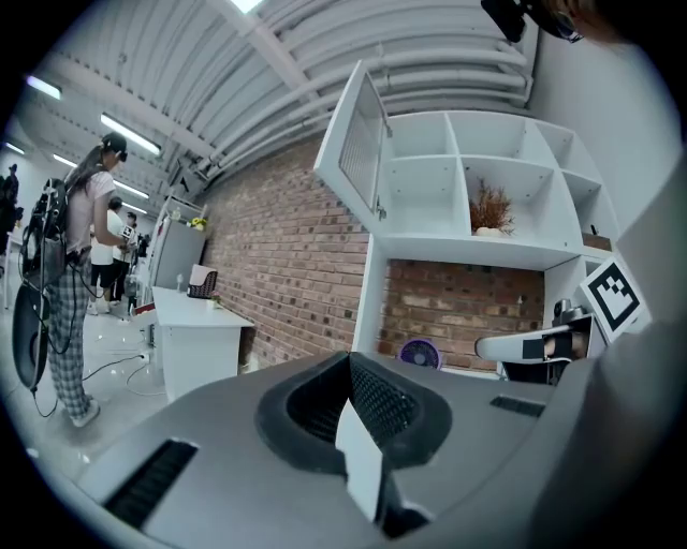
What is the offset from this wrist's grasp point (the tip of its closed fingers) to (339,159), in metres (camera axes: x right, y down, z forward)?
(-0.019, -0.284, 0.182)

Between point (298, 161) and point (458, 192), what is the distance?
1372mm

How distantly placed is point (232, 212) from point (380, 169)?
6.023 ft

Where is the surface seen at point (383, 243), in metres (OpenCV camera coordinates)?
(0.133, -0.098, 0.547)

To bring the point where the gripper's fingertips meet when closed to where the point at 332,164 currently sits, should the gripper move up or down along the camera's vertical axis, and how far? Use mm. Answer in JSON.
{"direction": "up", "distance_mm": 256}

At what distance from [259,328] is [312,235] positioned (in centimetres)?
76.2

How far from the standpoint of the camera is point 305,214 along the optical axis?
1.076 meters

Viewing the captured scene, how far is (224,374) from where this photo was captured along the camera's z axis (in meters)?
0.838

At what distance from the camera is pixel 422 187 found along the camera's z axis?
2.065ft

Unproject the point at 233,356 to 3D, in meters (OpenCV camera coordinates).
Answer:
(-0.755, 0.573, 0.900)

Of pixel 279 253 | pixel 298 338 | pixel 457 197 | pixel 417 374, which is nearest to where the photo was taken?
pixel 417 374

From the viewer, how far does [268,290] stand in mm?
1075

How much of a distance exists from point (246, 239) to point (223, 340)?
2.920 ft

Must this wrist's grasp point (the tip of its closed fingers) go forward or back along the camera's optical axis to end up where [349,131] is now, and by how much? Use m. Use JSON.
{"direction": "forward", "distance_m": 0.203}

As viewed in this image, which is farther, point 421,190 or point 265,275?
point 265,275

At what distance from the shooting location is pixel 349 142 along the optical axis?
318 mm

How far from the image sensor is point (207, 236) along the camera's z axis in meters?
1.832

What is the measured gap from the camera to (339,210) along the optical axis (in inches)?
37.85

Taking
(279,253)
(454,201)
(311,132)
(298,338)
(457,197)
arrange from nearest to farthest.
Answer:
1. (457,197)
2. (454,201)
3. (298,338)
4. (279,253)
5. (311,132)

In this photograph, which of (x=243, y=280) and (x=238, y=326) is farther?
(x=243, y=280)

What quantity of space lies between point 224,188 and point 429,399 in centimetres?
297.1

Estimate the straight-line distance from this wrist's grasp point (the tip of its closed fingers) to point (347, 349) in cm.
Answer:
74.4

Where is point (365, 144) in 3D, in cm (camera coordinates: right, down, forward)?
(5.9, -36.8, 39.3)

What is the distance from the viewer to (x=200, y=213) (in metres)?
1.962

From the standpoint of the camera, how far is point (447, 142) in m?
0.552

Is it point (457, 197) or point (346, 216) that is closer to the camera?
point (457, 197)

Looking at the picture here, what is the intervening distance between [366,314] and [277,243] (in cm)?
91.4
